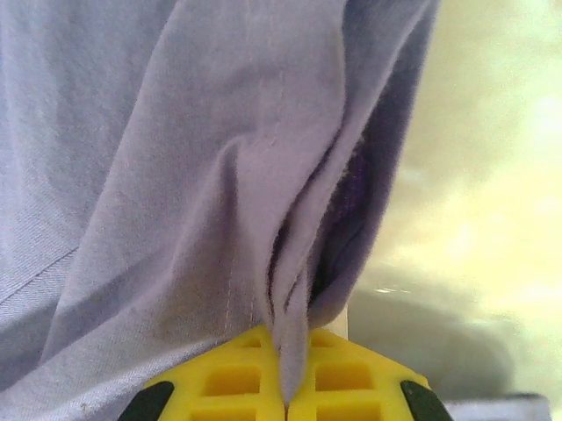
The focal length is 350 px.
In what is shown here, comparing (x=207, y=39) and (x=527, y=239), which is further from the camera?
(x=527, y=239)

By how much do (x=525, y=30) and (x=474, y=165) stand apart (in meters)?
0.043

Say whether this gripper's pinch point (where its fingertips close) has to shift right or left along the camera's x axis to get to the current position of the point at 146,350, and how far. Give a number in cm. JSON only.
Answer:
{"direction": "left", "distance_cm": 4.0}

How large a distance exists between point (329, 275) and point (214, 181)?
42mm

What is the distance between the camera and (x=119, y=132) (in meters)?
0.102

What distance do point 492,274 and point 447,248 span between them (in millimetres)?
20

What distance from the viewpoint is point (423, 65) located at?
0.334 feet

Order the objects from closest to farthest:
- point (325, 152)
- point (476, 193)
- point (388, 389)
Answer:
point (388, 389) → point (325, 152) → point (476, 193)

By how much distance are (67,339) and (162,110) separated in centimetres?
7.7

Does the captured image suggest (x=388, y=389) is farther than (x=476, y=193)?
No

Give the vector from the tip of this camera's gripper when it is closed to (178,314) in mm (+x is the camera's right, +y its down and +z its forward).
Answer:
(-31, -6, 8)

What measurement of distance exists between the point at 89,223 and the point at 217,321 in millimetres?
48

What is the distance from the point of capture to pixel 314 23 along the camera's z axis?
93mm

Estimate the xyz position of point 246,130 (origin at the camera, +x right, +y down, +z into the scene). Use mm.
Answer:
(-10, -24, 99)

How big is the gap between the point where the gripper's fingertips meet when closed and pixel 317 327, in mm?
10

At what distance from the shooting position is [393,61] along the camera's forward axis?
100 millimetres

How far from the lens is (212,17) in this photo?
0.311 feet

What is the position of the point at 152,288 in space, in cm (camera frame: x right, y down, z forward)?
(-3.8, 2.2, 10.1)

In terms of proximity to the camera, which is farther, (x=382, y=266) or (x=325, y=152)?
(x=382, y=266)

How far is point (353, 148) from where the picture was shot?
0.104 m

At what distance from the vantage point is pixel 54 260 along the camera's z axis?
0.348 ft

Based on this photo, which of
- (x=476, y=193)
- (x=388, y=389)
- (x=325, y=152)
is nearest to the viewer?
(x=388, y=389)

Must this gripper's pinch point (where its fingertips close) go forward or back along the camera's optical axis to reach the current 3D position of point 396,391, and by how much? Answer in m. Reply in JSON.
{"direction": "back", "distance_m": 0.033}

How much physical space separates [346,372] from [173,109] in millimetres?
81

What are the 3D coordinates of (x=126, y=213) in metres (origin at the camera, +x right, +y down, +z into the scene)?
(-0.045, 0.000, 0.100)

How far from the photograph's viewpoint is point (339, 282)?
0.099 metres

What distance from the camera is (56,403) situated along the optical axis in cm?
10.2
